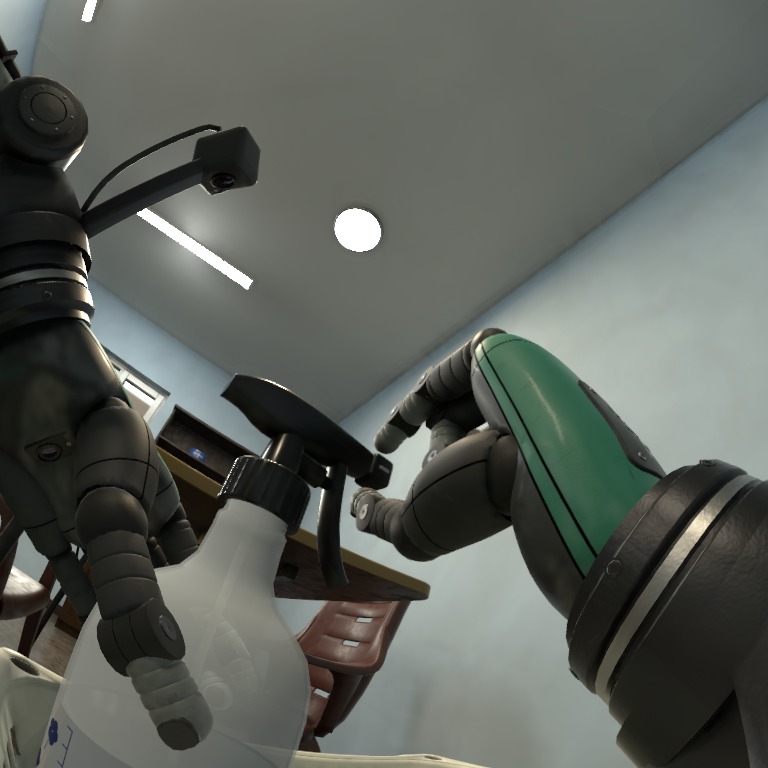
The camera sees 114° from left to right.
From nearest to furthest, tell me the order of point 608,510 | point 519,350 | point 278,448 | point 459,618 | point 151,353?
point 608,510
point 519,350
point 278,448
point 459,618
point 151,353

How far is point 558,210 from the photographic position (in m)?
1.777

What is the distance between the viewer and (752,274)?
816 millimetres

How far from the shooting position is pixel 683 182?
4.195 ft

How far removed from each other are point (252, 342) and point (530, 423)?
10.706 ft

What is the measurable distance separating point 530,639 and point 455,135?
211.0 cm

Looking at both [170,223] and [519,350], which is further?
[170,223]

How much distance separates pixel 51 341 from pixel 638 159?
7.301ft

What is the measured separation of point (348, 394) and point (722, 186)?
118.86 inches

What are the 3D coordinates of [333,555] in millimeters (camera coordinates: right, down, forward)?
(-21, 72, 150)

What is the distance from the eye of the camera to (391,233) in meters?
2.141

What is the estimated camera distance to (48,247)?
0.298 ft

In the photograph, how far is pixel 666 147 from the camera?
1.317 meters

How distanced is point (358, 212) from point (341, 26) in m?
1.060

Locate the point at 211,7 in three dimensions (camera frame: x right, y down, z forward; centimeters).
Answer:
(-92.9, -202.8, 122.4)

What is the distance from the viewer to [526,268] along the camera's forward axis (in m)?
2.086

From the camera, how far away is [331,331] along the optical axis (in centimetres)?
283.0

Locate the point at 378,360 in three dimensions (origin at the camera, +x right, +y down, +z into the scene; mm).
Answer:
(-42, -178, 2937)

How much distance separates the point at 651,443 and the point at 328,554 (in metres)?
1.136

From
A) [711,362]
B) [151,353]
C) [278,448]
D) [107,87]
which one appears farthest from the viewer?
[151,353]

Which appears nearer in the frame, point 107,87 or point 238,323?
point 107,87

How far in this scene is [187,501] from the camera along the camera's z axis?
42.3 centimetres

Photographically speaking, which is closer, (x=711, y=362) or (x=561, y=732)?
(x=561, y=732)
